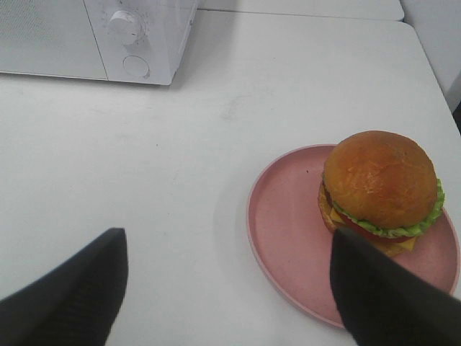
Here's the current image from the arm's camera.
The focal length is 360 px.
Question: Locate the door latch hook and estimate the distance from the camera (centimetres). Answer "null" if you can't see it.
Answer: null

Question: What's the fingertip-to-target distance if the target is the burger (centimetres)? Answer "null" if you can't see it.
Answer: 22.4

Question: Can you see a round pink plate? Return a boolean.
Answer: True

